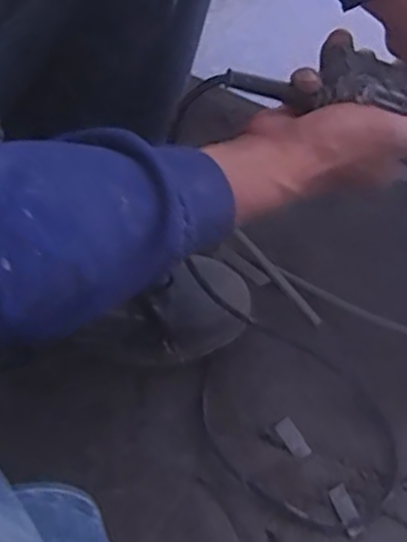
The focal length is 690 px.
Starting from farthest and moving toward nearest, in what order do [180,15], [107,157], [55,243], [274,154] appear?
[180,15]
[274,154]
[107,157]
[55,243]

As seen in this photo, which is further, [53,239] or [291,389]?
[291,389]

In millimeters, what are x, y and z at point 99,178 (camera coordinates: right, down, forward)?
(-52, -46, 348)

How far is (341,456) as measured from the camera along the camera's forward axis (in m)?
0.653

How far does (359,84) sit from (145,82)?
16.0 centimetres

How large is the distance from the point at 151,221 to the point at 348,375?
1.273 feet

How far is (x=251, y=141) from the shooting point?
42.5 cm

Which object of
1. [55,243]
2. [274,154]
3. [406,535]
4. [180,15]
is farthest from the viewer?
[406,535]

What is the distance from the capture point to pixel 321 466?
648 mm

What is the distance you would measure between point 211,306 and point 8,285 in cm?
36.7

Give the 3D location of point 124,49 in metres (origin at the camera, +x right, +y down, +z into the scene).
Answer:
(-0.055, -0.154, 0.485)

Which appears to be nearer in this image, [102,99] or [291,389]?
[102,99]

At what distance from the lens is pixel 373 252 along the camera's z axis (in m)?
0.774

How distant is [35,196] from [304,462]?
0.428 meters

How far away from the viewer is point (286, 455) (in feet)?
2.142

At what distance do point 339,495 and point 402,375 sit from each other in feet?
0.461

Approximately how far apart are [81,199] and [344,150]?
0.171 metres

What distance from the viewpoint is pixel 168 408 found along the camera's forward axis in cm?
67.3

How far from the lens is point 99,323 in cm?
60.9

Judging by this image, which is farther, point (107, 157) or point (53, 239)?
point (107, 157)

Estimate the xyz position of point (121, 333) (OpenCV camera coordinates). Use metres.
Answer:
(-0.075, 0.057, 0.631)

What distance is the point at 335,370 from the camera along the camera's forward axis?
68.0 cm

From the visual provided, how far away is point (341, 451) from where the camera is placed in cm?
65.5
